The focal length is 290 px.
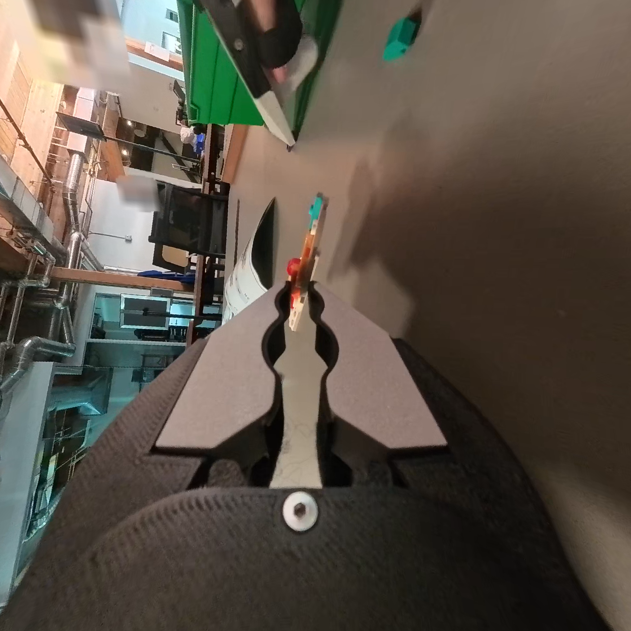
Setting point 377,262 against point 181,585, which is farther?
point 377,262

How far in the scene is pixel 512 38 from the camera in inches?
3.51

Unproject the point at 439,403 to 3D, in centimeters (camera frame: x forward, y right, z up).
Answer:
(7.6, 3.2, -2.2)

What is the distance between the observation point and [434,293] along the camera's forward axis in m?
0.108

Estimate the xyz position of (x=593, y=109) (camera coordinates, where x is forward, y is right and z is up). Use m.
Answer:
(0.070, 0.065, 0.048)

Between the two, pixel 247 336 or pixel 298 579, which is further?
pixel 247 336

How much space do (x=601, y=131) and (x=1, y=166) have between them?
4.534m

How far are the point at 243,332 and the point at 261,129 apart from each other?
1.464ft

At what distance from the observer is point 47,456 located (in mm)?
4597

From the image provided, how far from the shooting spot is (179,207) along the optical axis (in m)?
1.965

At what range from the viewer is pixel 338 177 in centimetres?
18.6

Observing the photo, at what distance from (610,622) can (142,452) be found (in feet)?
0.332

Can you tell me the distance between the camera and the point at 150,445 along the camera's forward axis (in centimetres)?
6.3

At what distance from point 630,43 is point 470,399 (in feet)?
0.299

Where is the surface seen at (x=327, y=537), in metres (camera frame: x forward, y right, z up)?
(0.048, 0.002, -0.036)

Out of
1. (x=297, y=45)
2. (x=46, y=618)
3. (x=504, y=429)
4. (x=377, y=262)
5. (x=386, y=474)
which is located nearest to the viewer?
(x=46, y=618)

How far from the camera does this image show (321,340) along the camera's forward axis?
0.352 ft

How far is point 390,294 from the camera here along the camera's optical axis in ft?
0.428

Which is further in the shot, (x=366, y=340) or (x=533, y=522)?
(x=366, y=340)

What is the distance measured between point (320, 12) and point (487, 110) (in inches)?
9.49

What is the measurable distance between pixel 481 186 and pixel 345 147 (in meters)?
0.113

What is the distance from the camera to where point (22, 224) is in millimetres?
3547

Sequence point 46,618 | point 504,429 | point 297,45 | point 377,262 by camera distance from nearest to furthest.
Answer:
point 46,618
point 504,429
point 377,262
point 297,45
